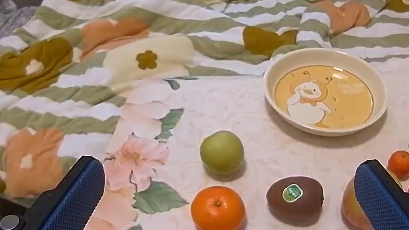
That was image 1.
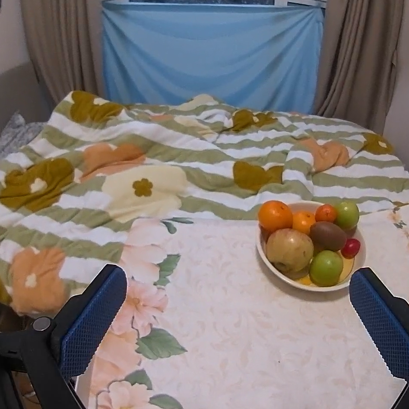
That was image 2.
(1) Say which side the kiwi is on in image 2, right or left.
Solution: right
